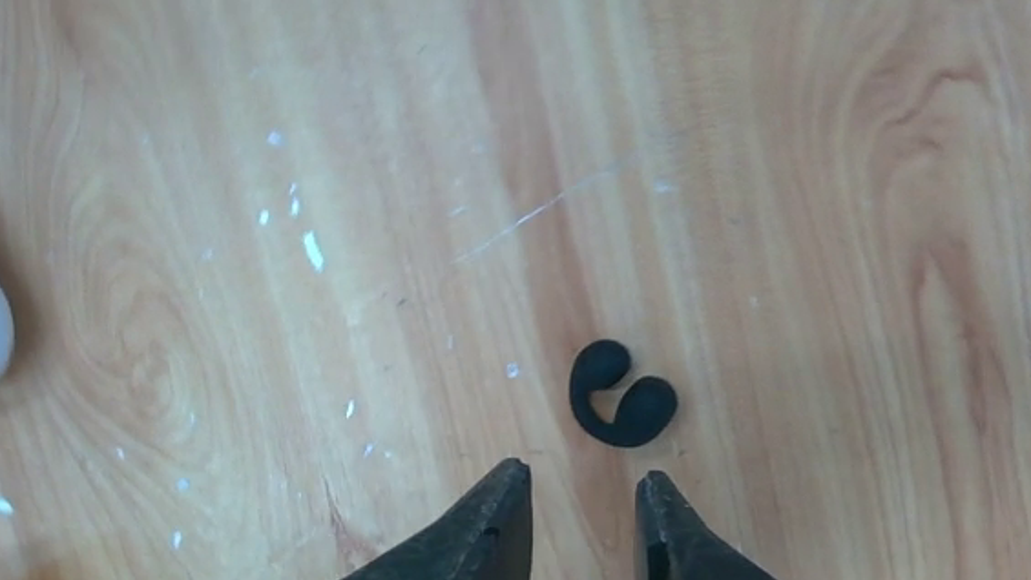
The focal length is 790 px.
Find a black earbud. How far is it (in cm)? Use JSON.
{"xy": [650, 403], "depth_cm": 18.3}
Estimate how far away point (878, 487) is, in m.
0.201
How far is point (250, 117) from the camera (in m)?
0.177
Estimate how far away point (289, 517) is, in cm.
19.2
